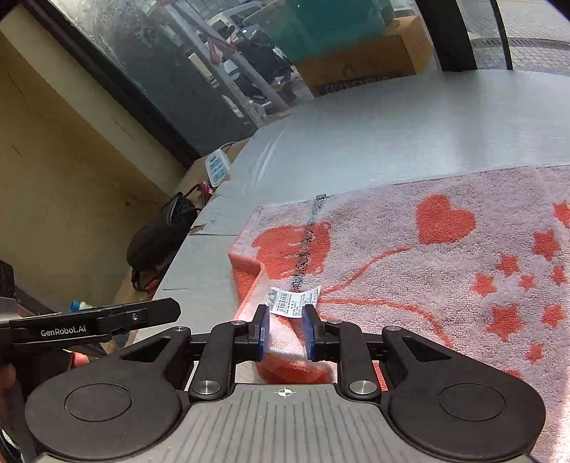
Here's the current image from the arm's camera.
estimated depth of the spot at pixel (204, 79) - 54.4 cm
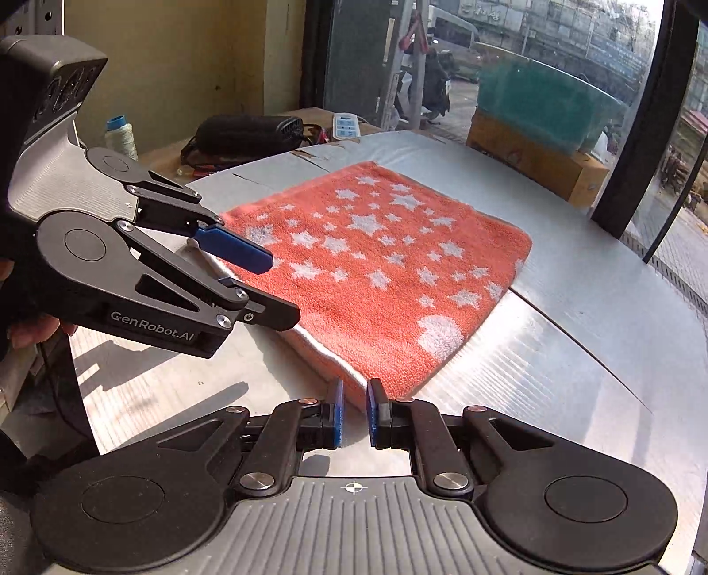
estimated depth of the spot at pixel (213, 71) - 63.3 cm
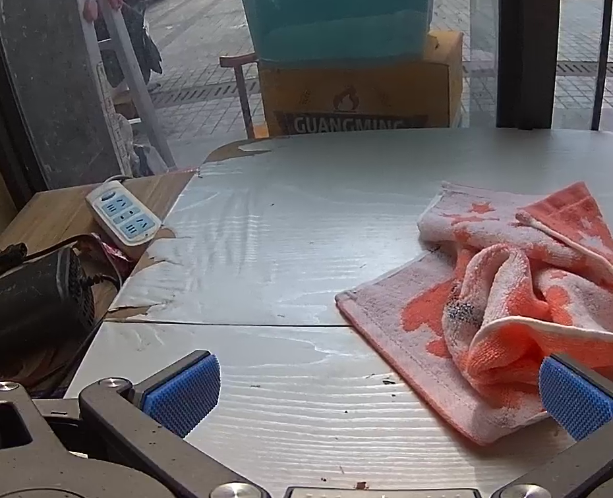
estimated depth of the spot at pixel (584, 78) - 52.1 cm
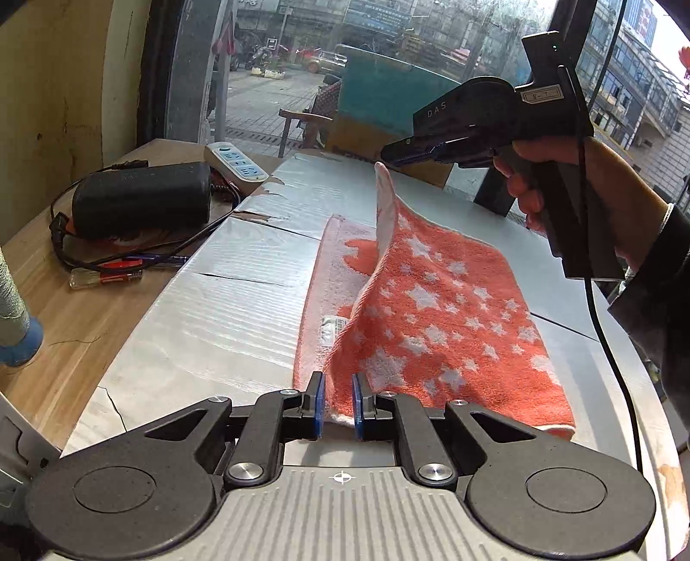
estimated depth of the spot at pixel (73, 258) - 27.8 cm
